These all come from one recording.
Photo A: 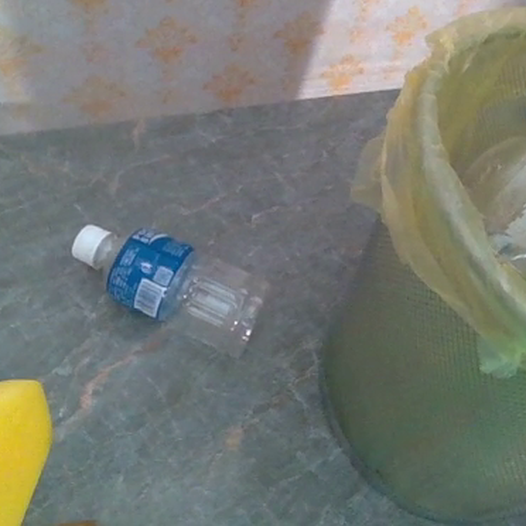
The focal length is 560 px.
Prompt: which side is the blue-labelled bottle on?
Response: Left.

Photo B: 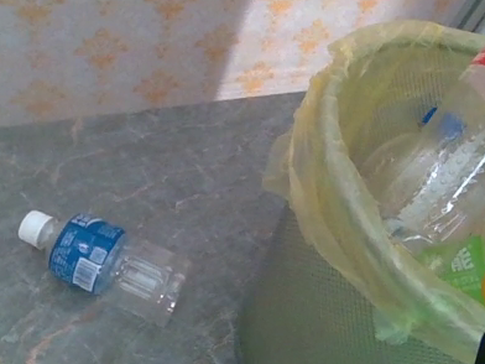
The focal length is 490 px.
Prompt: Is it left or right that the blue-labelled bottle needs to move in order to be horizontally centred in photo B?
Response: Right.

